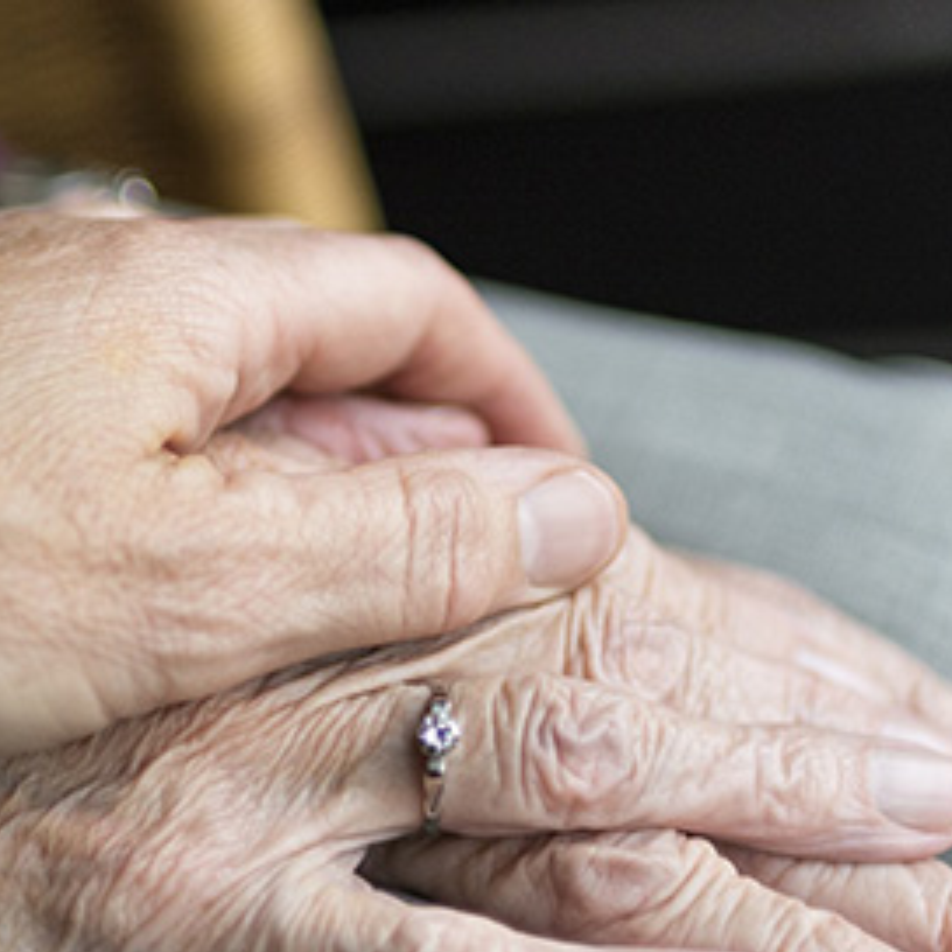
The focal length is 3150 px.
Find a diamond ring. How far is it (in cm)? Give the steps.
Position in the image: (435, 754)
Opposite edges: (428, 838), (439, 687)
Apparent size = sqrt((439 - 428)^2 + (838 - 687)^2) = 151 px
Actual size ≈ 1.8 cm
Depth = focal length * actual size / apparent size = 3150 * 1.8 / 151 = 37.5 cm
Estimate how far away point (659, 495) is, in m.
0.458
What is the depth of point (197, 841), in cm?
37.2
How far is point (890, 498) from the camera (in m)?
0.451
